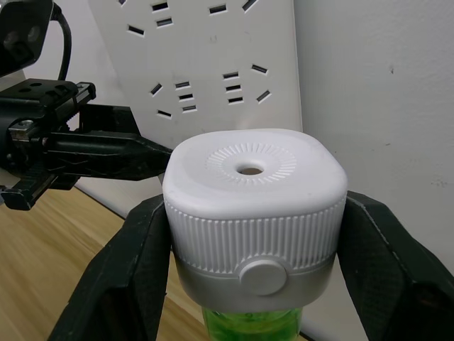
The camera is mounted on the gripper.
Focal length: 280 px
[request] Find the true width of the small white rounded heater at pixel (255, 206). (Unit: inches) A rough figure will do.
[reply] Roughly 2 inches.
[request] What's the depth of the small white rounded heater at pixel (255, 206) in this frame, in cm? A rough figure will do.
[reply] Depth: 7 centimetres.
